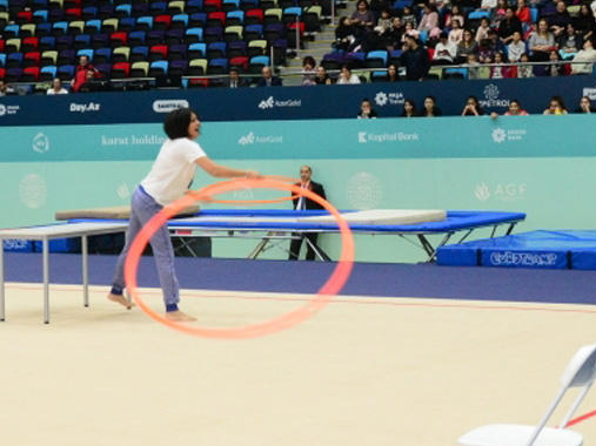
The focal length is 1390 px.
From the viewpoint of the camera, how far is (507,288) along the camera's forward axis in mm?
15233

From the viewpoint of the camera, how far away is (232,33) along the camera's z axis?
94.7 feet

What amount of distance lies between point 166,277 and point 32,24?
21510mm

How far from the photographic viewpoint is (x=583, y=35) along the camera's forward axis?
22.9 metres

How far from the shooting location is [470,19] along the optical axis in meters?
25.4

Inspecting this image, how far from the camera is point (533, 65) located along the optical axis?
21.3 m

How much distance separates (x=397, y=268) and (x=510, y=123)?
3.65 m

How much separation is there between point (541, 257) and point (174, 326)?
676cm

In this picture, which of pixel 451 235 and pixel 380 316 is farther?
pixel 451 235

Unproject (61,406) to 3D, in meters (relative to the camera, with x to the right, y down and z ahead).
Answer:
(-1.46, 1.14, 8.52)

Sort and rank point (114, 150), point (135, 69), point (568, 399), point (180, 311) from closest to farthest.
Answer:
point (568, 399)
point (180, 311)
point (114, 150)
point (135, 69)

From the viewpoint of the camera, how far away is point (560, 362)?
10117 mm

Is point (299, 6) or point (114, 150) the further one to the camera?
point (299, 6)

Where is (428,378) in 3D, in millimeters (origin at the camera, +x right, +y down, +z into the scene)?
(863, 1039, 9489)

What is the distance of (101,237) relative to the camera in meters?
21.1

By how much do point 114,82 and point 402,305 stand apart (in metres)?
12.4

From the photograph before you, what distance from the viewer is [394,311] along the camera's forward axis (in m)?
13.2

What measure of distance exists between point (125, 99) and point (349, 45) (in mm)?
4332

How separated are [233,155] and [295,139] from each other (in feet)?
3.84

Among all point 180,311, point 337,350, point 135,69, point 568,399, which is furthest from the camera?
point 135,69

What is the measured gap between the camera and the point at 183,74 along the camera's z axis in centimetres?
2716

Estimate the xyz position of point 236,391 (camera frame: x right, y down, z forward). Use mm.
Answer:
(-398, 1093, 9057)

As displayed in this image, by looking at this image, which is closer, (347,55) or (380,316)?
(380,316)
